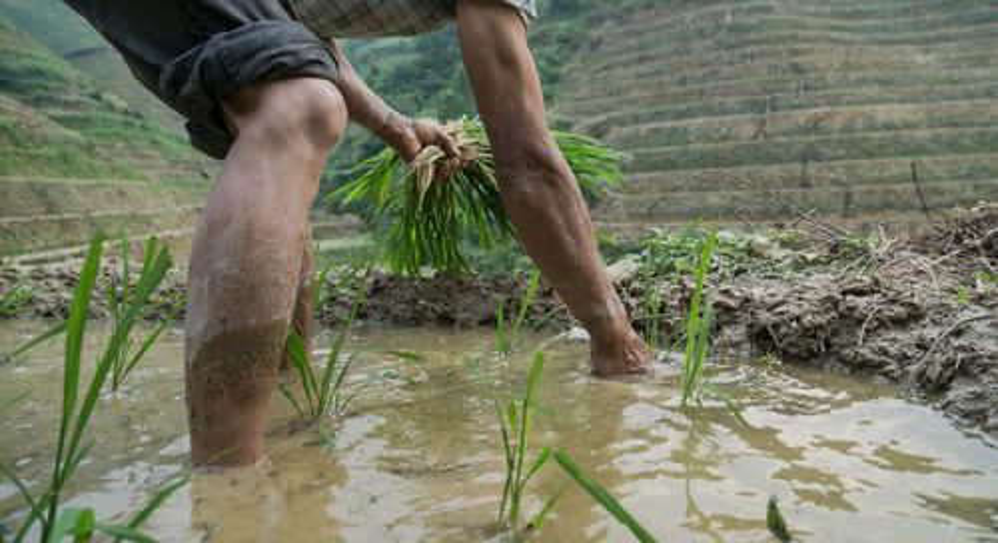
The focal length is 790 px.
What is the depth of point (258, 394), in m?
0.745
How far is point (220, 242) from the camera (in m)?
0.739
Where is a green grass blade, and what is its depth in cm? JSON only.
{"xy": [70, 370], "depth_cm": 53.9}
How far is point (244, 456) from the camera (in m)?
0.745
